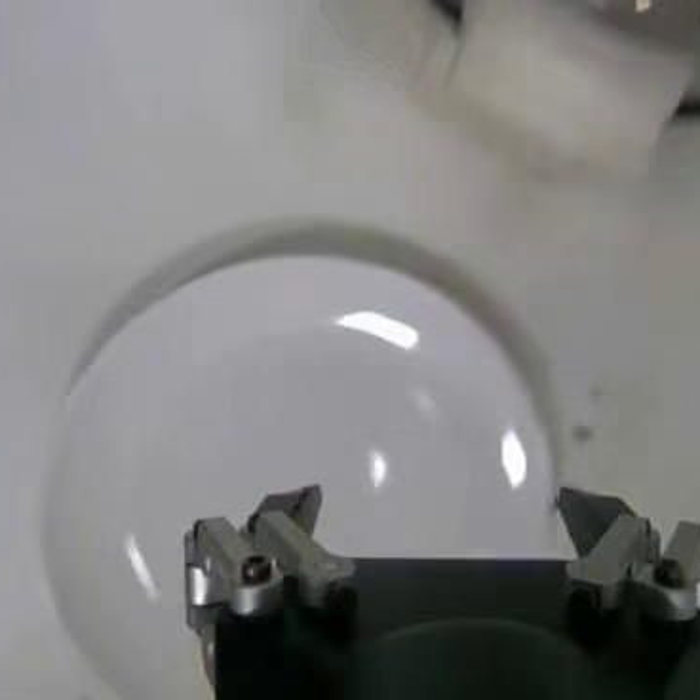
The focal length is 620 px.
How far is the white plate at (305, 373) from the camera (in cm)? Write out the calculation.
Physical size ≈ 30.3 cm
Edges: (43, 548), (511, 366)
Size in the image = √((511 - 43)² + (548 - 366)²) = 502 px
Distance from the camera = focal length · physical size / size in the image = 620 · 30.3 / 502 = 37.4 cm
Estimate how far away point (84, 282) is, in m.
0.369
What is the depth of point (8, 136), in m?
0.355
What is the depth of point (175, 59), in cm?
36.7
